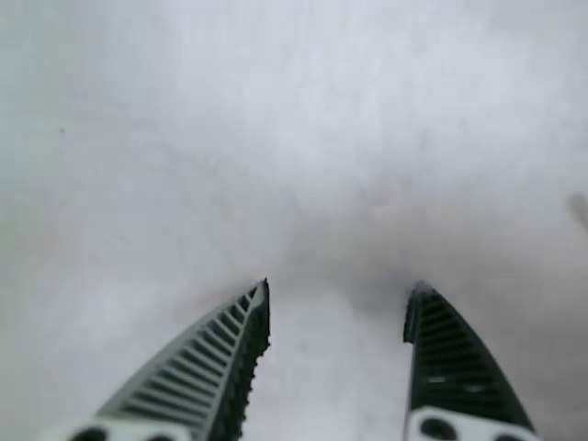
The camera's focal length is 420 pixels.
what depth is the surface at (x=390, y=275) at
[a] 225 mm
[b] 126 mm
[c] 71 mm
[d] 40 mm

[b] 126 mm

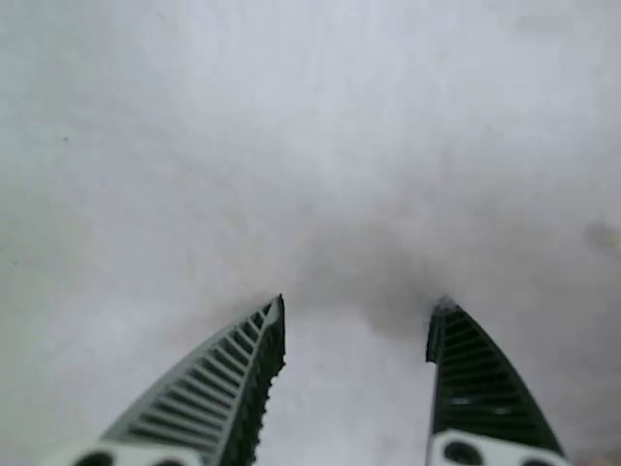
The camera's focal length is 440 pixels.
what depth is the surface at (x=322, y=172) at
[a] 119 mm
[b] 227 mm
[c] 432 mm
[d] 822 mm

[a] 119 mm

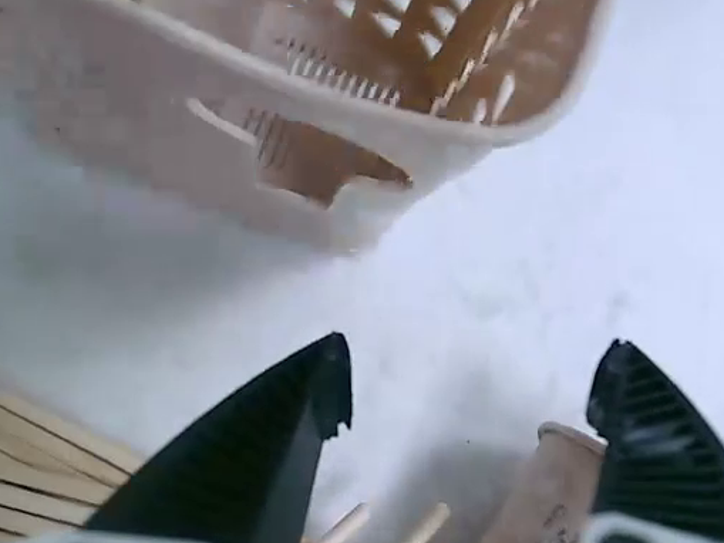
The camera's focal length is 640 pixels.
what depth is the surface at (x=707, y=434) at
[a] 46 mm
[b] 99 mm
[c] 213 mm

[b] 99 mm

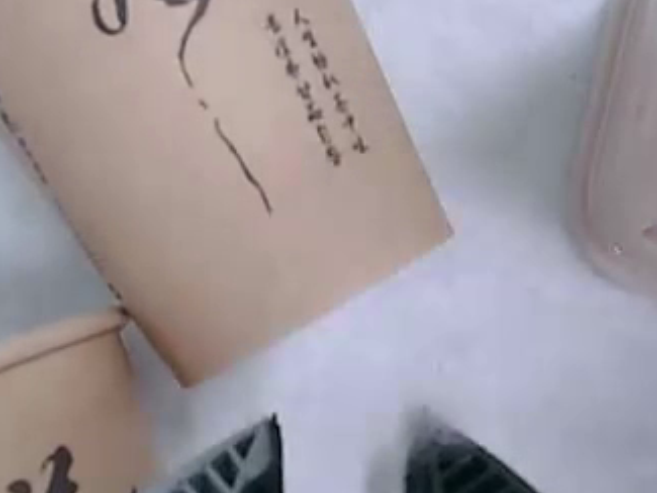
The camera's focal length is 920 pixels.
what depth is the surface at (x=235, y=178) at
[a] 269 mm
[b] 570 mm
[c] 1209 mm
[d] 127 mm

[d] 127 mm

